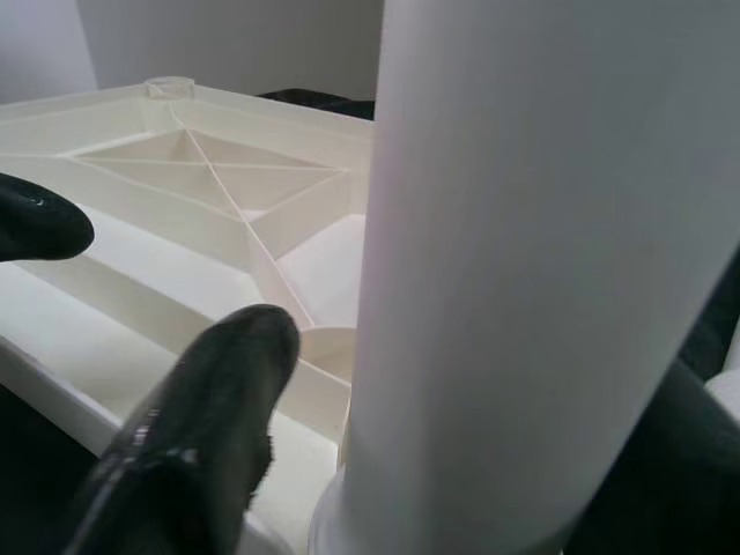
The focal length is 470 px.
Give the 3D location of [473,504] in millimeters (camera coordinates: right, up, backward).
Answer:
(13, -30, -60)

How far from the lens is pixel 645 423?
5.8cm

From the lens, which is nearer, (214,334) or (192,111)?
(214,334)

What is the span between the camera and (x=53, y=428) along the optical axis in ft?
0.49

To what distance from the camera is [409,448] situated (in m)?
0.06

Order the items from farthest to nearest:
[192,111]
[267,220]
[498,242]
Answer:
[192,111], [267,220], [498,242]

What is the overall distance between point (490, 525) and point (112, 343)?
0.18 metres

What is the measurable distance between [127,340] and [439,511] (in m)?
0.17

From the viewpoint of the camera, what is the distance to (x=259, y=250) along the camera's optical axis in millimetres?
231

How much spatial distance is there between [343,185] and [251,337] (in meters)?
0.26

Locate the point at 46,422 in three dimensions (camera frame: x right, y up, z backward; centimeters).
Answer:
(-10.6, -5.0, -15.1)

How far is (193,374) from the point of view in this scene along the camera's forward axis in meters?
0.06

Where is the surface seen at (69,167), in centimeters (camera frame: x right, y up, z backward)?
(-19.7, 6.7, -30.5)

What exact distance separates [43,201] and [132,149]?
23.7 cm

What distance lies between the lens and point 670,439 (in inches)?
2.23

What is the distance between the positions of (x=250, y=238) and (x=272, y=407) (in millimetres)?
179

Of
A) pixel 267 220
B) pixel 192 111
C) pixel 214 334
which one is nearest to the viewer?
pixel 214 334

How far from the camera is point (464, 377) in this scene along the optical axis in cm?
5.6

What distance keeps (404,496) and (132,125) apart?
0.44 metres

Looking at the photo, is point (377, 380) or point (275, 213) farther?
point (275, 213)

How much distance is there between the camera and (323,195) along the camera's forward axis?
31.0 centimetres

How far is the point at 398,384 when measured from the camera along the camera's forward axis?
6.2cm
